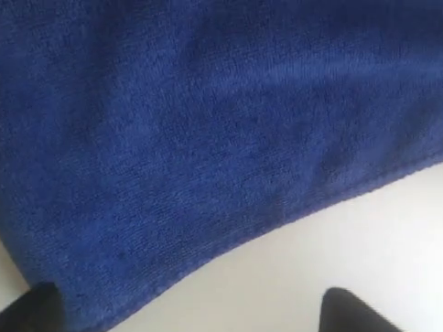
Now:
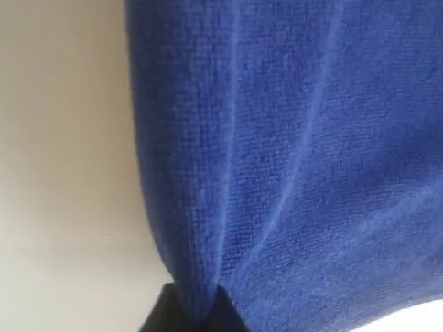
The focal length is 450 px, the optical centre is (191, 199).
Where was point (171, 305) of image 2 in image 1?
on the gripper
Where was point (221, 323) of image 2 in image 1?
on the gripper
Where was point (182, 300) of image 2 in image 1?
on the gripper
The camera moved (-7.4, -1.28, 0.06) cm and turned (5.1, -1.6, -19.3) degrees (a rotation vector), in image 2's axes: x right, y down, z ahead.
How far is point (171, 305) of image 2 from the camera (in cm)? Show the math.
In image 1: it moves with the camera, so can't triangulate
Estimated depth ≈ 10.2 cm
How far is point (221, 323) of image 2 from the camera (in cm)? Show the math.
In image 1: it moves with the camera, so can't triangulate
Estimated depth ≈ 9.4 cm
